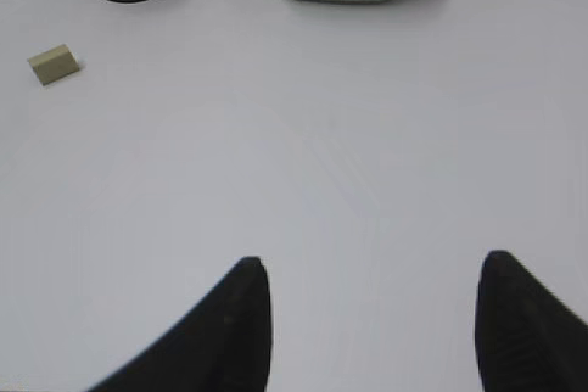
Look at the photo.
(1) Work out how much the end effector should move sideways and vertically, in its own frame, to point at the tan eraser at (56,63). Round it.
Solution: 24 centimeters to the left / 4 centimeters down
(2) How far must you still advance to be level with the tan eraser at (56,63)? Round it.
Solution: 37 centimeters
